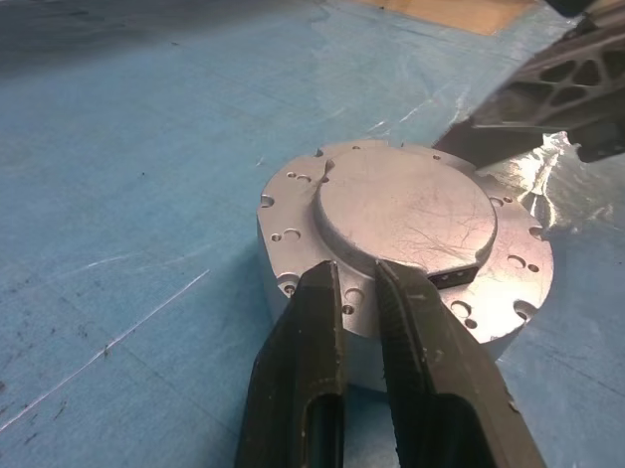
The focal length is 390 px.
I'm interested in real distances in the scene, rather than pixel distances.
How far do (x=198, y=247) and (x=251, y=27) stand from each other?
34.1 centimetres

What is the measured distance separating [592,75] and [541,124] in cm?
2.0

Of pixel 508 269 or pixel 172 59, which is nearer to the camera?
pixel 508 269

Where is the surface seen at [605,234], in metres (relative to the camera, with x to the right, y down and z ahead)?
(0.146, 0.000, 0.194)

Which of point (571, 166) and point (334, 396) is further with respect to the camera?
point (571, 166)

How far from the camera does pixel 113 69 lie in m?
0.298

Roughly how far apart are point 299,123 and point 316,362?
210 millimetres

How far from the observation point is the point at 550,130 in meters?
0.135

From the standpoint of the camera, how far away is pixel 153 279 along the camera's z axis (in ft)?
0.476

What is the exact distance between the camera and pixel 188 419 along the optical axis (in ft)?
0.357

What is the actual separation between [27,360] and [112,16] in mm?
401

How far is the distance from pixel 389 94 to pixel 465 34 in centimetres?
25.7

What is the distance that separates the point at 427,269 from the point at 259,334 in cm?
6.2

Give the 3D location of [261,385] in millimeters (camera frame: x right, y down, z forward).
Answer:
(-8, 25, 64)

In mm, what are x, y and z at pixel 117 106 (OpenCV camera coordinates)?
(-124, -81, 250)

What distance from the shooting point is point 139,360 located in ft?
0.397

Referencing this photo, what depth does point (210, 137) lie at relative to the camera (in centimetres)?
22.9

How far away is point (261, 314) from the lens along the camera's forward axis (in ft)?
0.453

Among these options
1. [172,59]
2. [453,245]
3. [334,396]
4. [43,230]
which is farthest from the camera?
[172,59]

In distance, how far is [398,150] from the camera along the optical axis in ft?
0.461

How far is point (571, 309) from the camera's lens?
153mm

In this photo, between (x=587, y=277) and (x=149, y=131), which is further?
(x=149, y=131)

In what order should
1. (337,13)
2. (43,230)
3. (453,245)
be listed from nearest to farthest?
1. (453,245)
2. (43,230)
3. (337,13)
